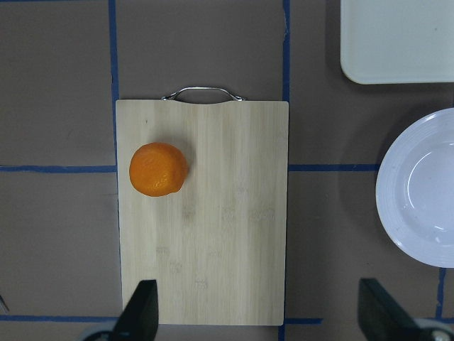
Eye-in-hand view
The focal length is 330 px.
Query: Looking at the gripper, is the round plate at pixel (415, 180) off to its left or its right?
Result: Right!
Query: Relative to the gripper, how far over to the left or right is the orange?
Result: Close to 9.4 cm to the left.
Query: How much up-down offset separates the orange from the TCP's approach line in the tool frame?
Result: About 3.9 cm up.
